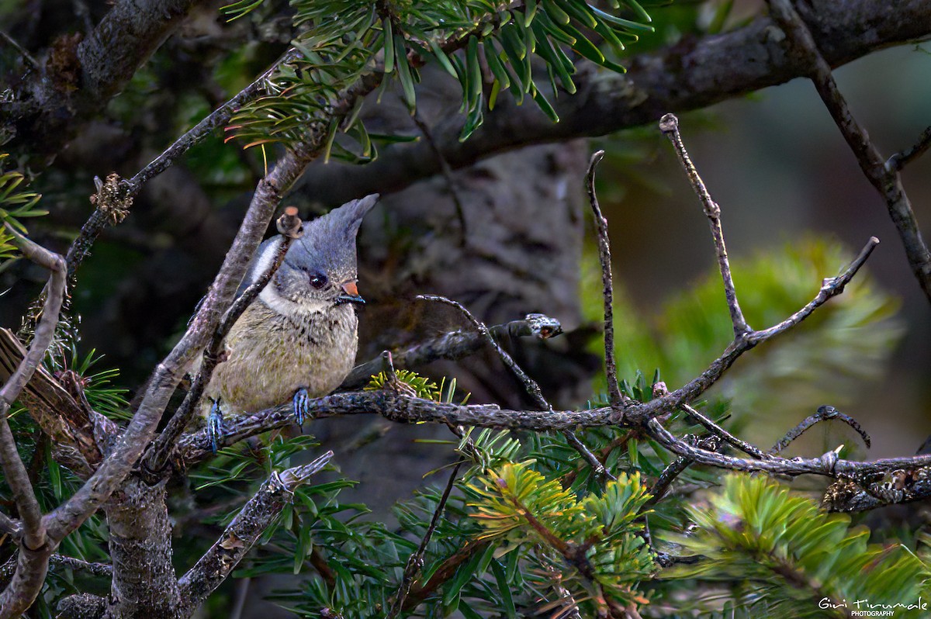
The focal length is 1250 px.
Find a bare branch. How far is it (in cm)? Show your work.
Position in the image: (202, 319)
Edges: (57, 539), (369, 74)
Apparent size = √((369 − 57)² + (539 − 74)²) = 560 px
Real size ≈ 17.9 cm
Distance = focal length × real size / apparent size = 1250 × 17.9 / 560 = 40.0 cm
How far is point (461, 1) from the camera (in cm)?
40.9
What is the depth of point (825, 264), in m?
0.595
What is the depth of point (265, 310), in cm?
59.8
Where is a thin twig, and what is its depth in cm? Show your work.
Position in the image: (215, 350)
Edges: (150, 480), (295, 209)
Apparent size = √((295 − 150)² + (480 − 209)²) = 307 px
Real size ≈ 9.9 cm
Distance = focal length × real size / apparent size = 1250 × 9.9 / 307 = 40.3 cm
